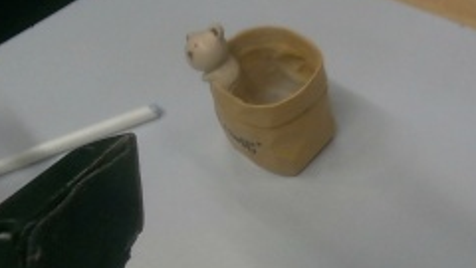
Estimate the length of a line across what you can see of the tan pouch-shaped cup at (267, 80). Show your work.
Actual size ~ 10.0 cm
Endpoints: (258, 29), (285, 174)
Size in the image = sqrt((285 - 258)**2 + (174 - 29)**2) = 147 px
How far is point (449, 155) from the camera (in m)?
0.29
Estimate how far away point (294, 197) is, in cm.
29.5
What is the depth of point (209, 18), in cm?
44.6
